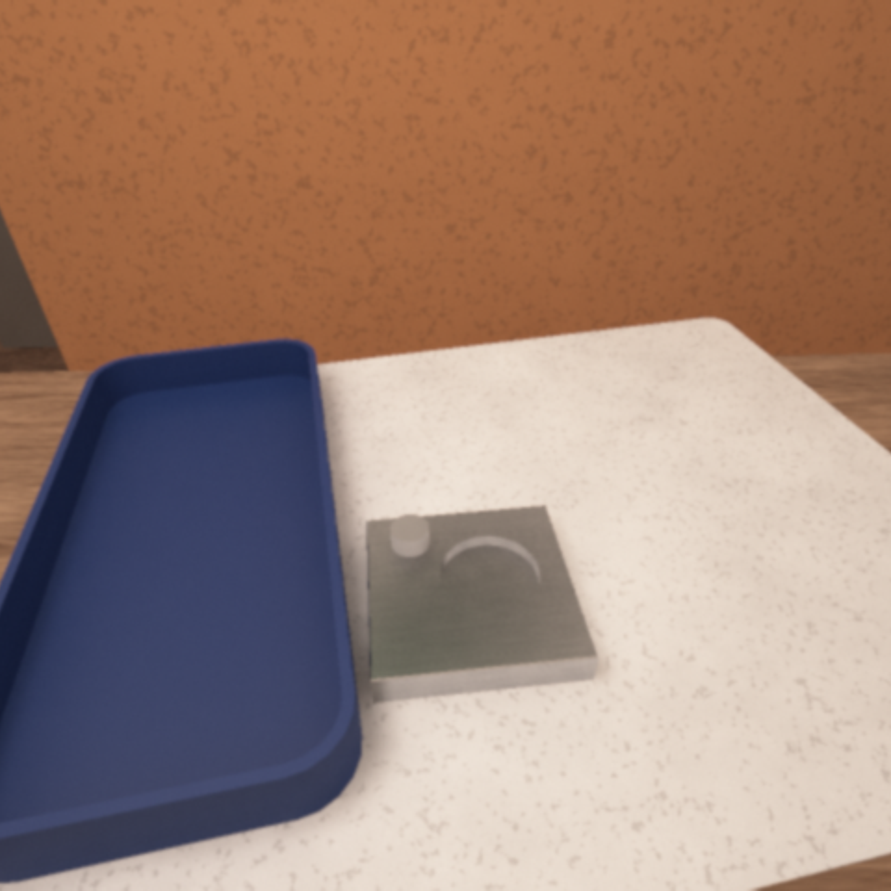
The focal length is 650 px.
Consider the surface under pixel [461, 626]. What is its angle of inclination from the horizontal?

roughly 0°

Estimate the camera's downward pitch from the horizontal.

roughly 38°

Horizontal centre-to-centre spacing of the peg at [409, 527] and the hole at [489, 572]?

roughly 3.8 centimetres

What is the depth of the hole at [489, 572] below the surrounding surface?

roughly 0.6 centimetres

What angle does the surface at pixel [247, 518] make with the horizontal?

roughly 0°

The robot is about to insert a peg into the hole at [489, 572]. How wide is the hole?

roughly 4.1 centimetres

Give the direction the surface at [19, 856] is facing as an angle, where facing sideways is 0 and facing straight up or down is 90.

roughly 0°

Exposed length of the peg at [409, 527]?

roughly 0.9 centimetres

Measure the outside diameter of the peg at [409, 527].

roughly 1.7 centimetres

